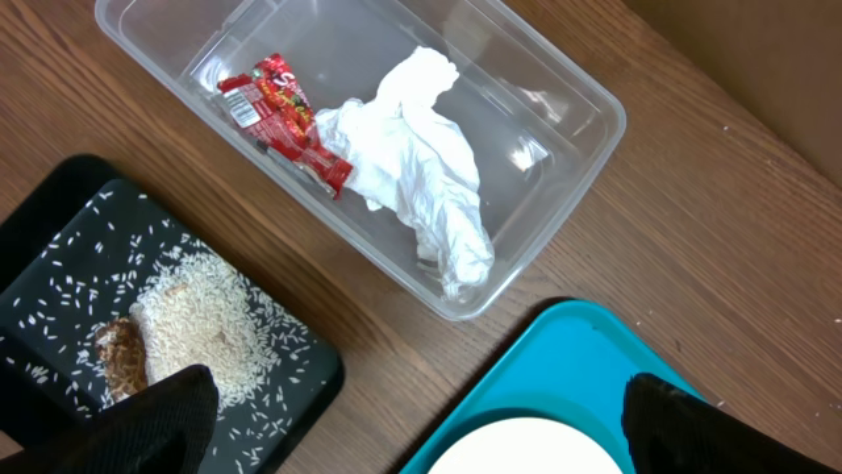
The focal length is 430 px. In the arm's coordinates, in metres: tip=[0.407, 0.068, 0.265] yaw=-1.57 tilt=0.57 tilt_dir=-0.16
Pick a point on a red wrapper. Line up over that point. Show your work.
Red wrapper: at (265, 96)
Where the gripper would land: (388, 312)
Error right in the image ≈ -0.106 m
Error up in the image ≈ 0.175 m
Image right, in the arm's axes = (cos(yaw), sin(yaw)) = (cos(-1.57), sin(-1.57)) = (0.001, -1.000)
Image up, in the arm's axes = (-sin(yaw), cos(yaw)) = (1.000, 0.001)
Move = error right * image right + error up * image up = -0.106 * (0.001, -1.000) + 0.175 * (1.000, 0.001) = (0.175, 0.106) m
Goal = tip + move = (0.407, 0.068) + (0.175, 0.106) = (0.582, 0.174) m
Length of the move = sqrt(0.175^2 + 0.106^2) = 0.205 m
Lined up before moving (within 0.02 m)? 0.205 >= 0.02, so no
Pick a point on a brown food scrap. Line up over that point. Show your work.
Brown food scrap: at (121, 350)
Where the gripper would land: (388, 312)
Error right in the image ≈ -0.204 m
Error up in the image ≈ -0.030 m
Image right, in the arm's axes = (cos(yaw), sin(yaw)) = (cos(-1.57), sin(-1.57)) = (0.001, -1.000)
Image up, in the arm's axes = (-sin(yaw), cos(yaw)) = (1.000, 0.001)
Move = error right * image right + error up * image up = -0.204 * (0.001, -1.000) + (-0.030) * (1.000, 0.001) = (-0.030, 0.204) m
Goal = tip + move = (0.407, 0.068) + (-0.030, 0.204) = (0.377, 0.272) m
Length of the move = sqrt((-0.030)^2 + 0.204^2) = 0.206 m
Lined up before moving (within 0.02 m)? 0.206 >= 0.02, so no
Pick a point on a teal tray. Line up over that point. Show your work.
Teal tray: at (557, 379)
Where the gripper would land: (388, 312)
Error right in the image ≈ 0.147 m
Error up in the image ≈ -0.057 m
Image right, in the arm's axes = (cos(yaw), sin(yaw)) = (cos(-1.57), sin(-1.57)) = (0.001, -1.000)
Image up, in the arm's axes = (-sin(yaw), cos(yaw)) = (1.000, 0.001)
Move = error right * image right + error up * image up = 0.147 * (0.001, -1.000) + (-0.057) * (1.000, 0.001) = (-0.057, -0.147) m
Goal = tip + move = (0.407, 0.068) + (-0.057, -0.147) = (0.350, -0.079) m
Length of the move = sqrt((-0.057)^2 + (-0.147)^2) = 0.158 m
Lined up before moving (within 0.02 m)? 0.158 >= 0.02, so no
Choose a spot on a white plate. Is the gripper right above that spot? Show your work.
White plate: at (519, 445)
Where the gripper would land: (388, 312)
Error right in the image ≈ 0.111 m
Error up in the image ≈ -0.111 m
Image right, in the arm's axes = (cos(yaw), sin(yaw)) = (cos(-1.57), sin(-1.57)) = (0.001, -1.000)
Image up, in the arm's axes = (-sin(yaw), cos(yaw)) = (1.000, 0.001)
Move = error right * image right + error up * image up = 0.111 * (0.001, -1.000) + (-0.111) * (1.000, 0.001) = (-0.111, -0.111) m
Goal = tip + move = (0.407, 0.068) + (-0.111, -0.111) = (0.296, -0.043) m
Length of the move = sqrt((-0.111)^2 + (-0.111)^2) = 0.157 m
Lined up (within 0.02 m)? 0.157 >= 0.02, so no
